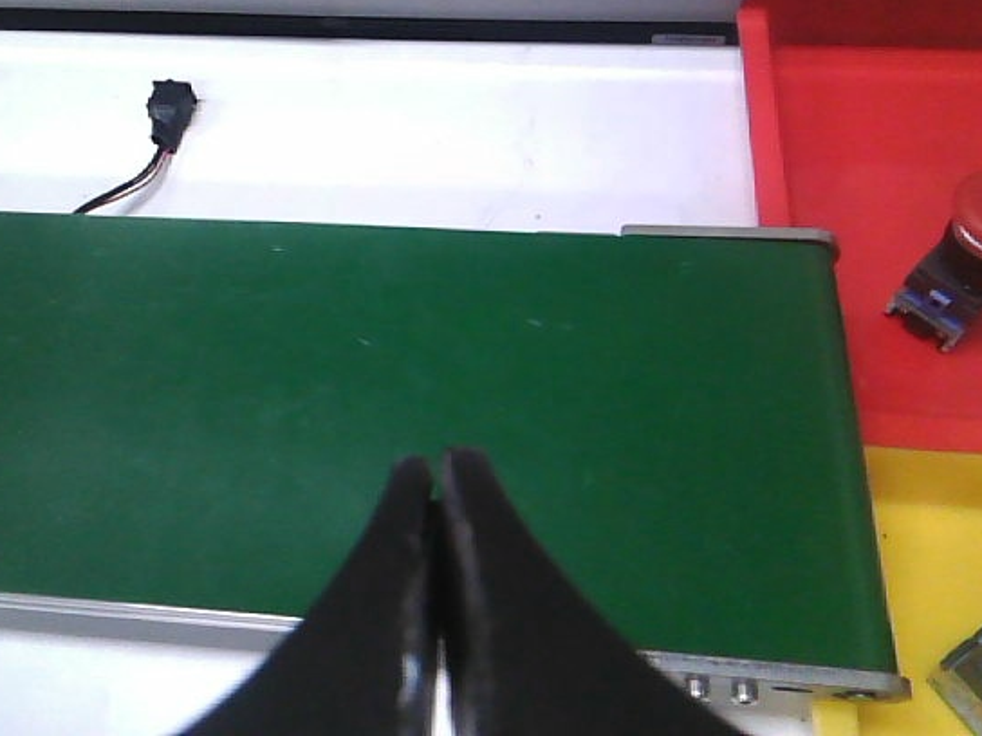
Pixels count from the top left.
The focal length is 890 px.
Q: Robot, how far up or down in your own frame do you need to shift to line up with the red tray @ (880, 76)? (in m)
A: 0.010 m up.
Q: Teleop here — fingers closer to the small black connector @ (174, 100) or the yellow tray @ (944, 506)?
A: The yellow tray.
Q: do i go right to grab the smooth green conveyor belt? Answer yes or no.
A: No.
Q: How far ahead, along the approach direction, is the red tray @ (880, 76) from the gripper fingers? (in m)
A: 0.361 m.
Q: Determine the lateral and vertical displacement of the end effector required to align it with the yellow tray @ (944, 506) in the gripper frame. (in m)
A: 0.188 m right, 0.125 m down.
